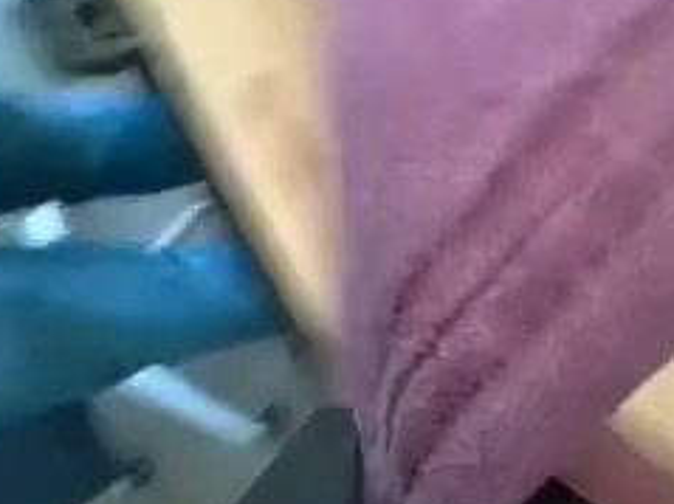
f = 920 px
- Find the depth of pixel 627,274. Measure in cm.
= 8.1
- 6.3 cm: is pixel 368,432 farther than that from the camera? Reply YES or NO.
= YES
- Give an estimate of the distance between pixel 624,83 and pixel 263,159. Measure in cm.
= 37.9
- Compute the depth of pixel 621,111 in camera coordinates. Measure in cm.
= 8.2
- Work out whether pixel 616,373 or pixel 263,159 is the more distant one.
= pixel 263,159
